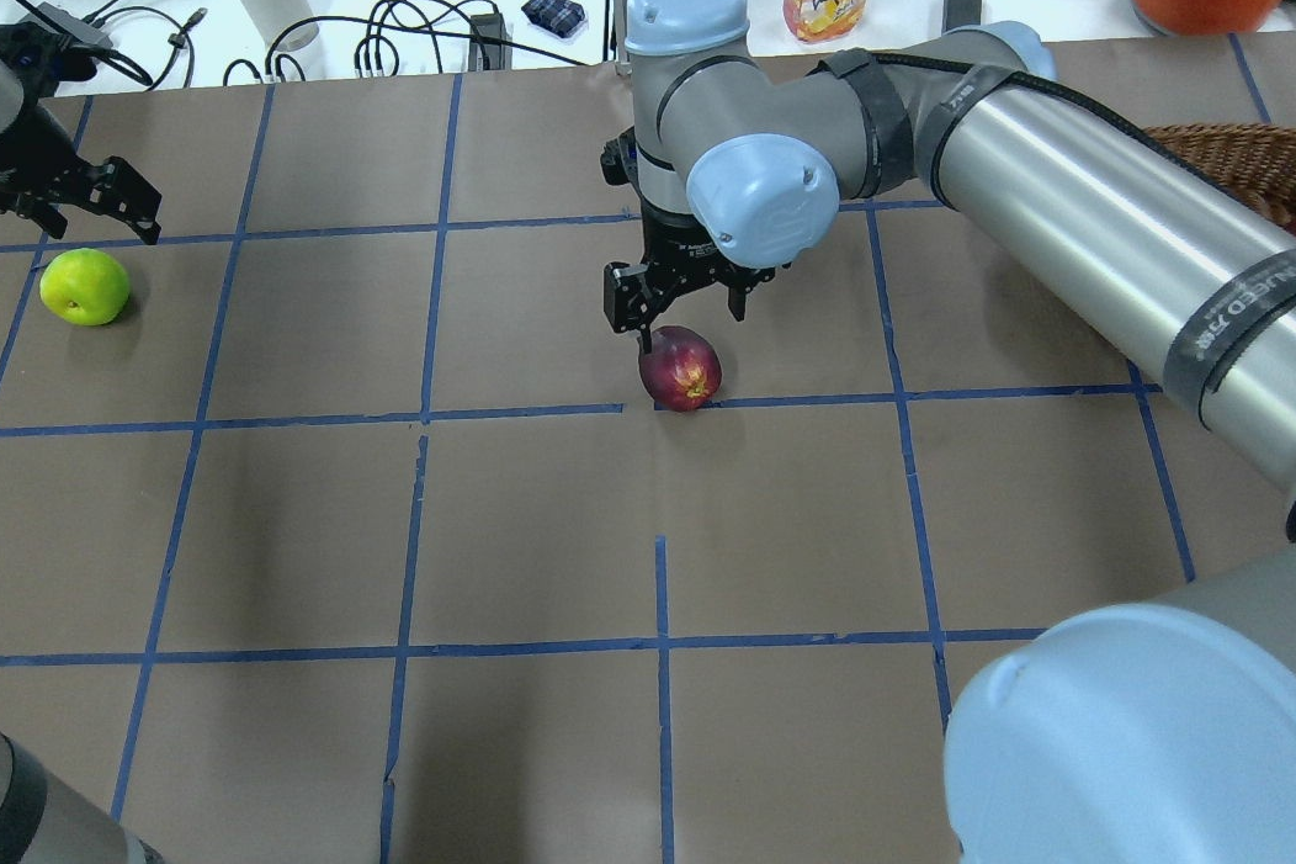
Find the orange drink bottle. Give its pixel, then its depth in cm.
(814, 10), 115.3 cm
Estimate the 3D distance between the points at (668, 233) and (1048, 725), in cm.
48.9
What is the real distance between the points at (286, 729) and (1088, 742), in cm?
73.7
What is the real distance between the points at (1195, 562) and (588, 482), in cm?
57.2
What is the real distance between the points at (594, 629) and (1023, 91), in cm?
55.9
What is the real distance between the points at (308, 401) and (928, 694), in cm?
67.3
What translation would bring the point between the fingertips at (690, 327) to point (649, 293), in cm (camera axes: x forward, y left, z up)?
-6.2, 3.8, 2.1
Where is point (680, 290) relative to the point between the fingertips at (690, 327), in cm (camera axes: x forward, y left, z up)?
-7.6, 1.3, 2.2
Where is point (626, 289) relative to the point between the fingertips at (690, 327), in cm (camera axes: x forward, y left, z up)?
-9.4, 5.7, 2.1
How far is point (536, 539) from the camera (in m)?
0.833
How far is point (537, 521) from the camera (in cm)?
83.8
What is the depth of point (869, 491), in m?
0.836
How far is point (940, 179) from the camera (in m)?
0.480
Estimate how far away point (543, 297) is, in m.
0.947
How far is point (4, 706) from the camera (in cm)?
79.5
